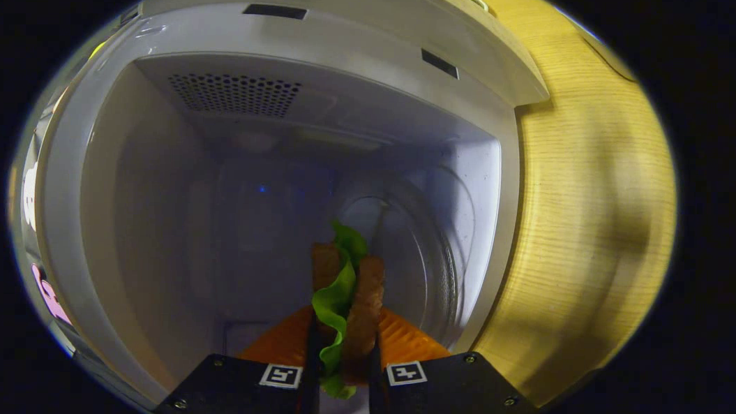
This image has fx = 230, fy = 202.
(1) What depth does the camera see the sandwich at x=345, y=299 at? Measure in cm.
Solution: 10.3 cm
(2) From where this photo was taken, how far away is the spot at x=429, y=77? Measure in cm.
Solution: 7.4 cm
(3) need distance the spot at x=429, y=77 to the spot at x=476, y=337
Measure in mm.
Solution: 215 mm
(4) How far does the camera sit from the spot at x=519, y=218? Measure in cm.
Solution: 14.0 cm
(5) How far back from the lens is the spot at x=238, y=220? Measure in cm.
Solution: 26.5 cm
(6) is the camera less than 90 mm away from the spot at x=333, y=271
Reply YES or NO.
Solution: NO
